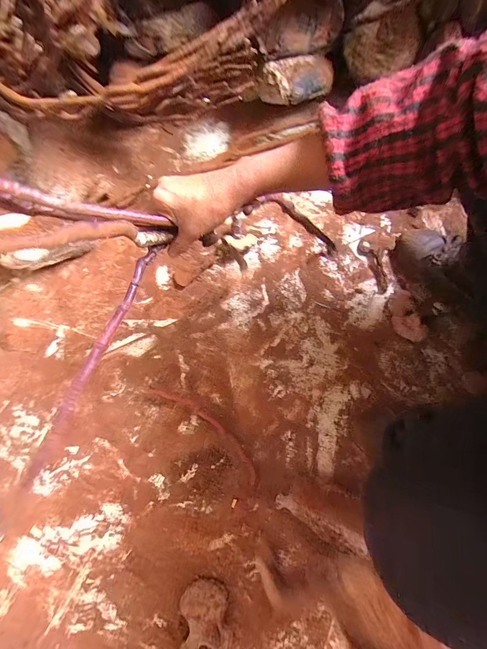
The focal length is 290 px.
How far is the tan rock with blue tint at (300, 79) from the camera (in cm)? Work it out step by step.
Opposite edges: (256, 87), (333, 74)
True size ~ 15.7 cm
Apparent size = sqrt((333 - 256)**2 + (87 - 74)**2) = 78 px
Depth = focal length * true size / apparent size = 290 * 15.7 / 78 = 58.4 cm
